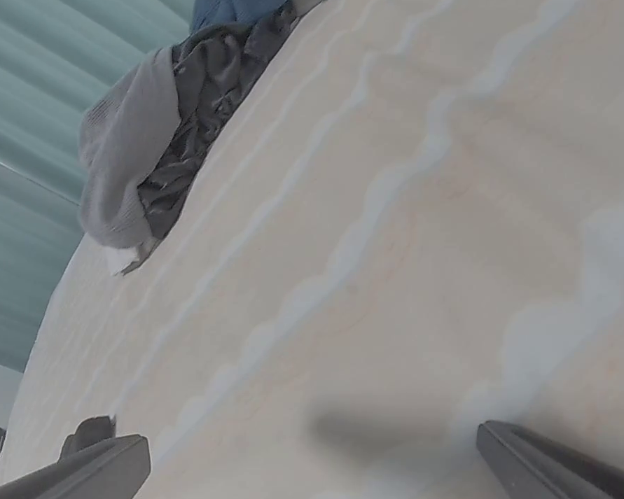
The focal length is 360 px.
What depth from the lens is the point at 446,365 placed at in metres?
0.092

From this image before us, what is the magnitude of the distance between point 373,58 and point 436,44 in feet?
0.153

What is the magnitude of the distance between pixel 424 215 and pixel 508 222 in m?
0.030

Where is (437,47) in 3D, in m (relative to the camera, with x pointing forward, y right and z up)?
(0.155, 0.060, 0.096)

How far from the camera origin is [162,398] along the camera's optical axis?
199 mm

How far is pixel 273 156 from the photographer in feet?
0.765

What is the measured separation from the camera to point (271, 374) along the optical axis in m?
0.139

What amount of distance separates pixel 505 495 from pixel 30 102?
186.0 cm

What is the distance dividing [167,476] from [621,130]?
0.233 m

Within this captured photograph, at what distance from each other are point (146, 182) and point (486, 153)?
0.317 meters

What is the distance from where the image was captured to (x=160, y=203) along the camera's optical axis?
333mm

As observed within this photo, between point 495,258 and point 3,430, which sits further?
point 3,430

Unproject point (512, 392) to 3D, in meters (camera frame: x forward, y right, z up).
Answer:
(0.076, 0.048, -0.034)

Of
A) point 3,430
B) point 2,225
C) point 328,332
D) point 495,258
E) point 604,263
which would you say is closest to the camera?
point 604,263

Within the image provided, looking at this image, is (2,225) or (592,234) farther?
(2,225)

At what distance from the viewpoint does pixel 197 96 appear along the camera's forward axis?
1.178ft

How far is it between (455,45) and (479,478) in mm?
165

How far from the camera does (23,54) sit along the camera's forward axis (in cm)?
112.8

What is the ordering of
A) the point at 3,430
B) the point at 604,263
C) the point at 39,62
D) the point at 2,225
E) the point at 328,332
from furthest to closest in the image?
the point at 3,430, the point at 2,225, the point at 39,62, the point at 328,332, the point at 604,263

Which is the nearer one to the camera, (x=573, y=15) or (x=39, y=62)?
(x=573, y=15)

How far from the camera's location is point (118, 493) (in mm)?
70

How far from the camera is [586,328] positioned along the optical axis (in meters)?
0.070

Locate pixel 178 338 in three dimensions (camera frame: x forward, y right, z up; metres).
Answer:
(0.216, -0.084, -0.056)
